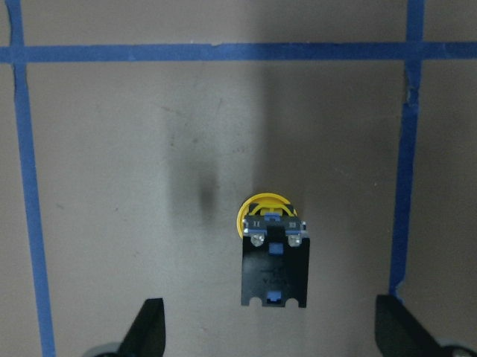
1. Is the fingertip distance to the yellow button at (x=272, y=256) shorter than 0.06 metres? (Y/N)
Y
